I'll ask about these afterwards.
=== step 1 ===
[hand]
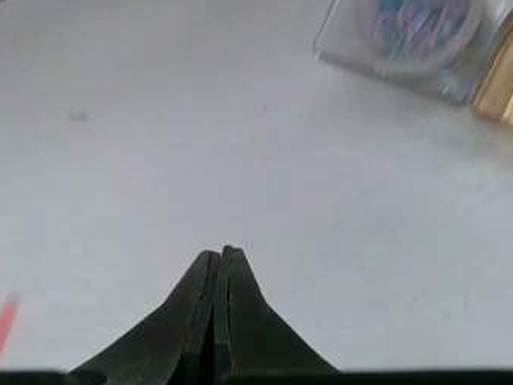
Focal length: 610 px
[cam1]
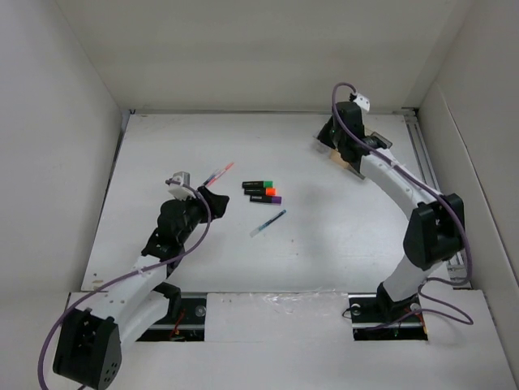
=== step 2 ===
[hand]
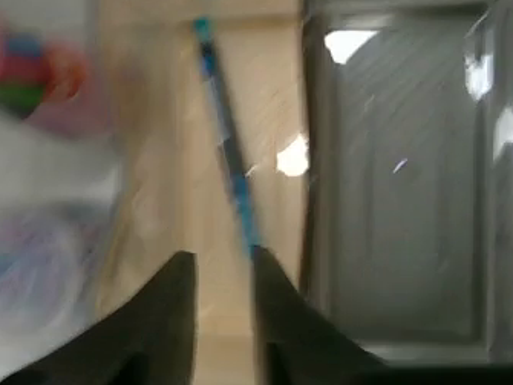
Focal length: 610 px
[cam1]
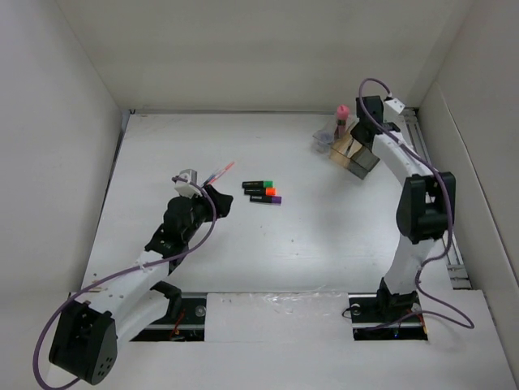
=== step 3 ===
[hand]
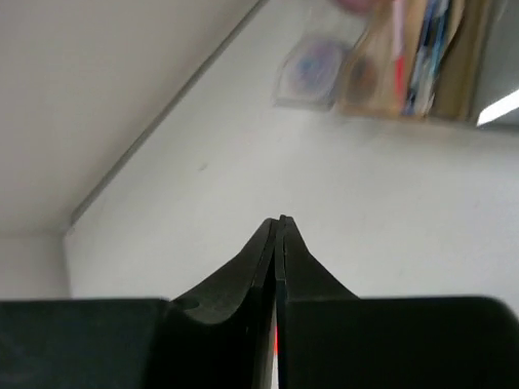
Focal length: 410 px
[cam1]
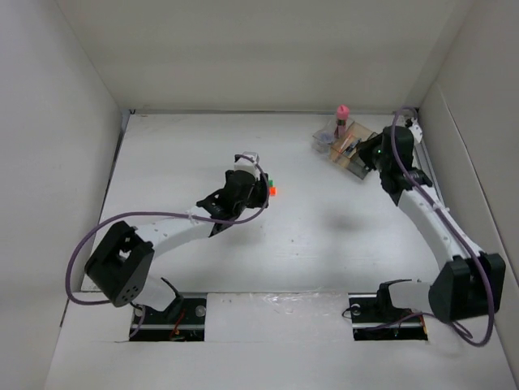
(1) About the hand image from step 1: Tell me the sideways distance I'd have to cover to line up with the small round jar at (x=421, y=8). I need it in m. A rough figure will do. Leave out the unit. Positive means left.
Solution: -0.09
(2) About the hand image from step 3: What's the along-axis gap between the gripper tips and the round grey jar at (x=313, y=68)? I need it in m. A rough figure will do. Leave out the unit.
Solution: 0.22
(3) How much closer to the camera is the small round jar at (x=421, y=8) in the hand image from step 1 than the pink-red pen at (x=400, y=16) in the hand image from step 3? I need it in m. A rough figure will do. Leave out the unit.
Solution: 0.06
